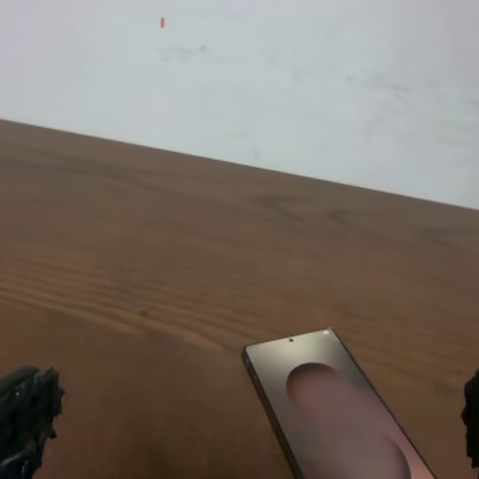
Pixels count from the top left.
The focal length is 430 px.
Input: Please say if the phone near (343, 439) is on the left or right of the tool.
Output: right
